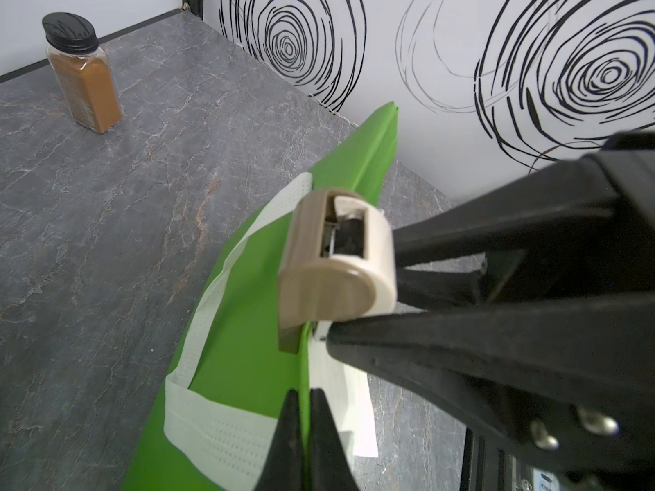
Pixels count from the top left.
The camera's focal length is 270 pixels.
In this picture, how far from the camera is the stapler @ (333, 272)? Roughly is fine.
Estimated at 7 centimeters.

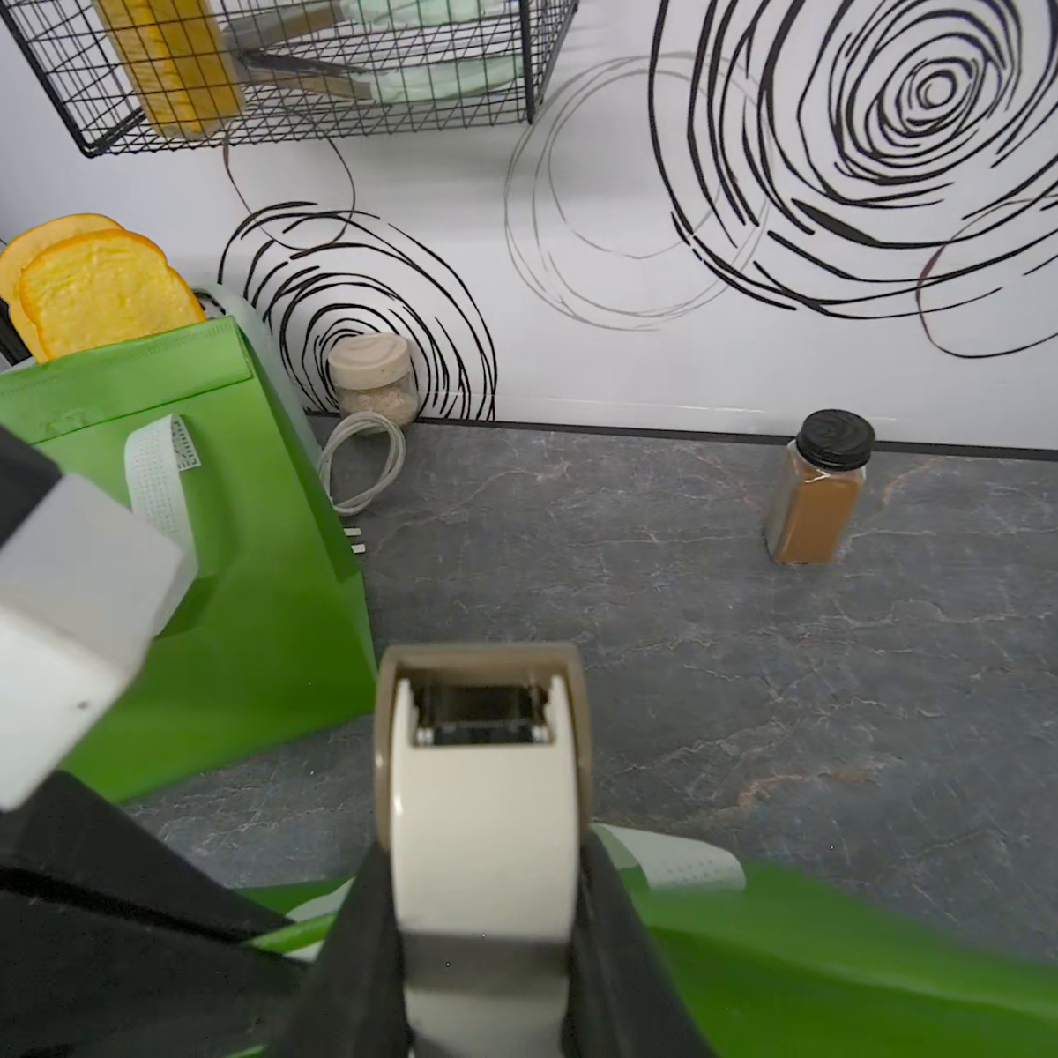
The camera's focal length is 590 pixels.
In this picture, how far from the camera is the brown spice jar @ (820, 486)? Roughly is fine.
Estimated at 39 centimeters.

